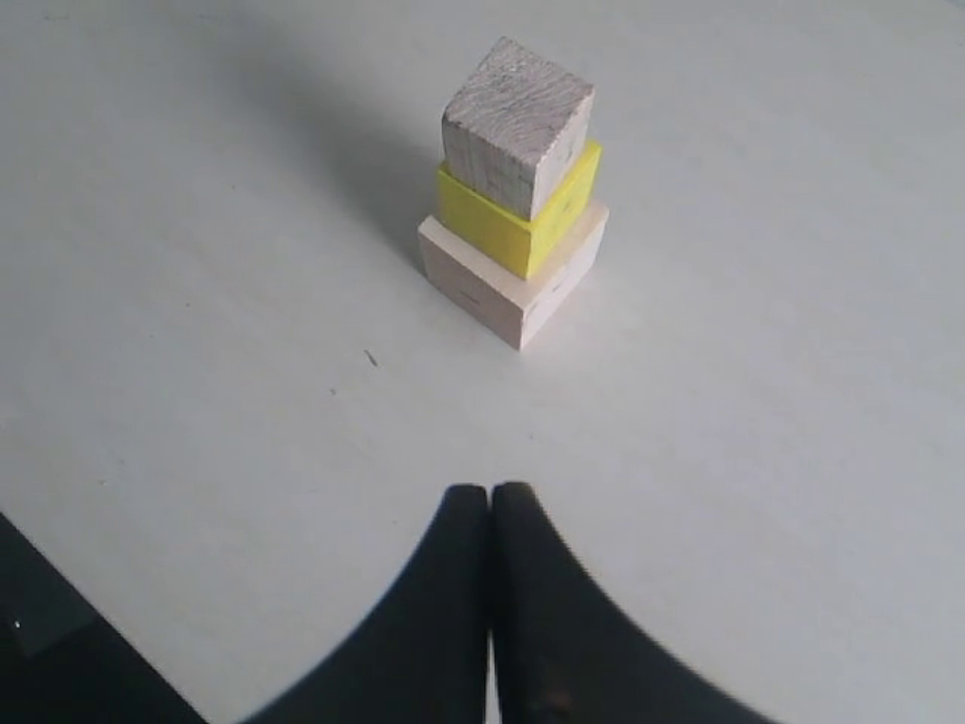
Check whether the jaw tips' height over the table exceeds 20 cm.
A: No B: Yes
B: Yes
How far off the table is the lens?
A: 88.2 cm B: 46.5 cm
B: 46.5 cm
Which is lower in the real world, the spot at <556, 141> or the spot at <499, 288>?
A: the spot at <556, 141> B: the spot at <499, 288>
B: the spot at <499, 288>
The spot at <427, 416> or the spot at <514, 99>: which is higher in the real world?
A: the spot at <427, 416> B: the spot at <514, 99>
B: the spot at <514, 99>
